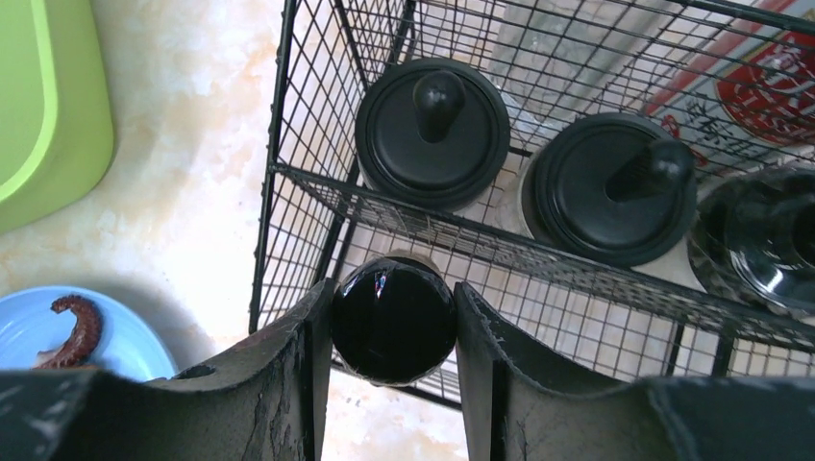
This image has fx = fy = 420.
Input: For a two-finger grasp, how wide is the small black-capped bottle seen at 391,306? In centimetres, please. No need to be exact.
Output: 4
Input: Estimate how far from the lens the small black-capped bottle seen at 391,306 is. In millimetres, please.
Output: 127
